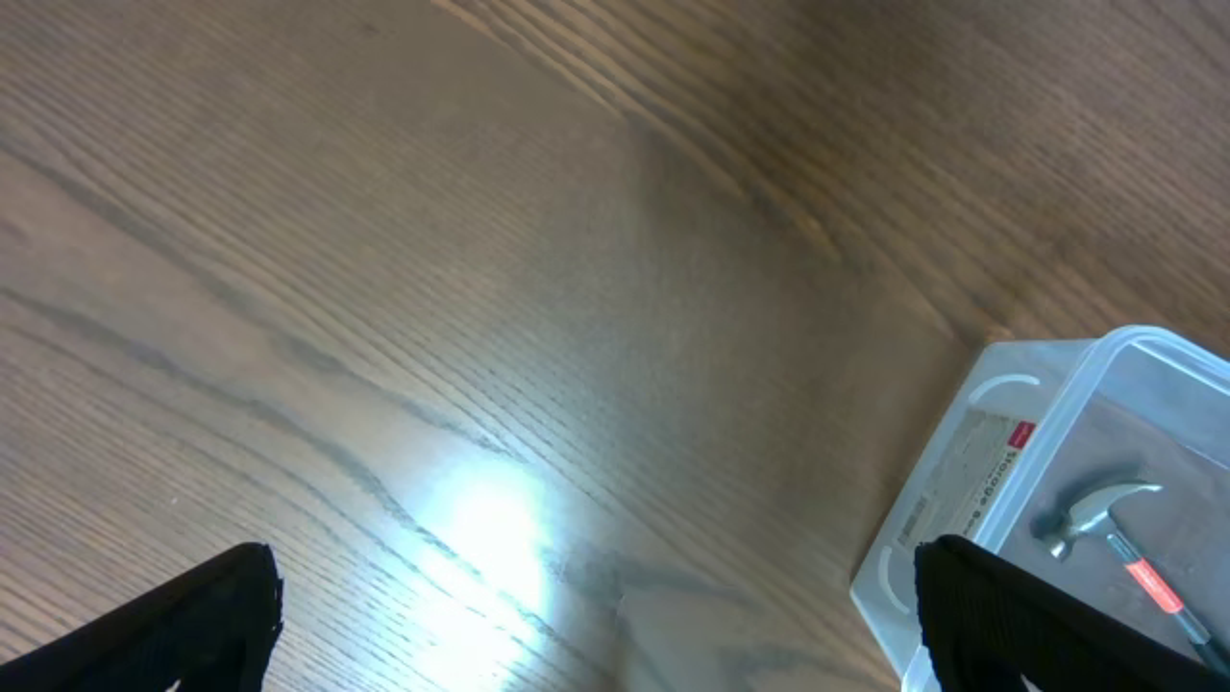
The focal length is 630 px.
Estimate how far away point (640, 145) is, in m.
0.332
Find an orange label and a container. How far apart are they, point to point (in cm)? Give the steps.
Orange label: pixel (1150, 583), depth ≈ 33.5 cm
Container: pixel (1104, 435), depth ≈ 33.7 cm
Gap in the image plane ≈ 8.3 cm
Depth gap = 33.7 - 33.5 = 0.2 cm
Straight-line distance = sqrt(gap in the image plane^2 + depth gap^2) = sqrt(8.3^2 + 0.2^2) = 8.3 cm
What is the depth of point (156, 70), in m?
0.329
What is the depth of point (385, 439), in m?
0.340
